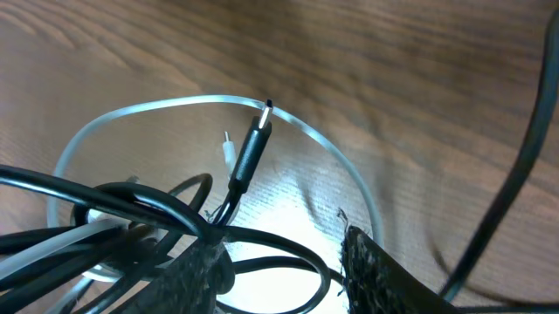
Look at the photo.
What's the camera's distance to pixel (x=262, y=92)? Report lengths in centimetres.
22.2
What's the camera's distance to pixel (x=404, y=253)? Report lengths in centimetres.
19.5
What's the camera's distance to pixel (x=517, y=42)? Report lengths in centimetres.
16.6
